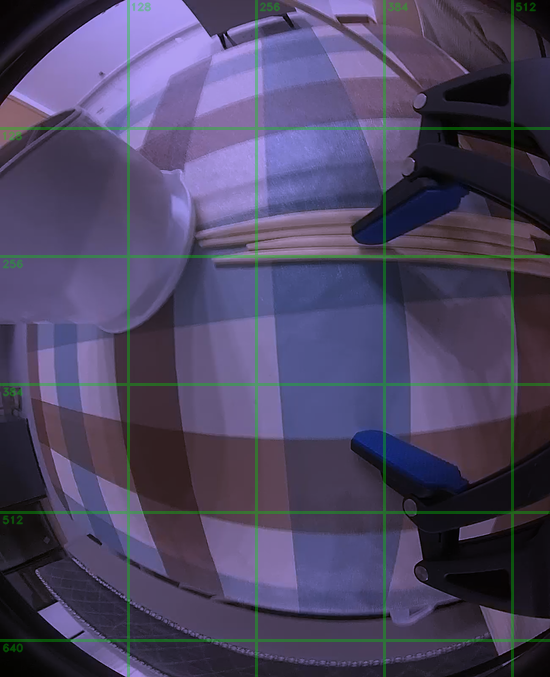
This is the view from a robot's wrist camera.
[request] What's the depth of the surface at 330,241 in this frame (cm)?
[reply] About 11.9 centimeters.
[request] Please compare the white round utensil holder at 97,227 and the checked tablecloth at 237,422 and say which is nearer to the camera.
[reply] The white round utensil holder.
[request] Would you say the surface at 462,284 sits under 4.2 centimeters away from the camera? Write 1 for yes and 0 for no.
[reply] 0
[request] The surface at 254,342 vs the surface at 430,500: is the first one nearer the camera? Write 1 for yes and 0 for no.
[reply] 0
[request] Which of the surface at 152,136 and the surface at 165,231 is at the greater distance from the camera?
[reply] The surface at 152,136.
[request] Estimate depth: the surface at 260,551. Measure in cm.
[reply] About 12.5 centimeters.
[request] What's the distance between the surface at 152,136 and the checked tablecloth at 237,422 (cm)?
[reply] About 26.4 centimeters.
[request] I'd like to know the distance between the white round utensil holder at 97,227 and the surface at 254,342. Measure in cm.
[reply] About 9.2 centimeters.
